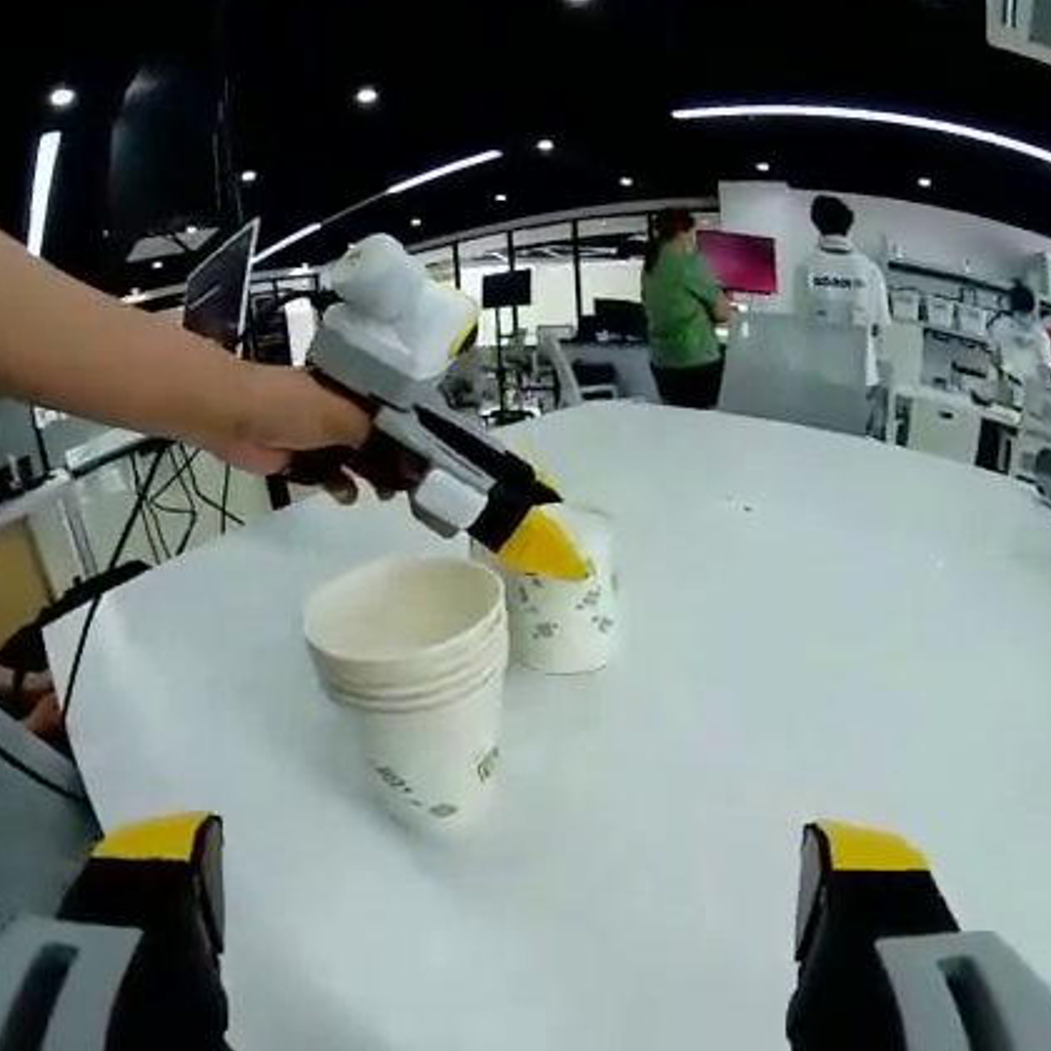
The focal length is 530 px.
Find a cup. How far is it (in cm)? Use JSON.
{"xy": [386, 619], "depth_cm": 21.3}
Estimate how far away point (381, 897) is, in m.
0.182
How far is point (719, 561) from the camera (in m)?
0.427
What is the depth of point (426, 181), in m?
3.747
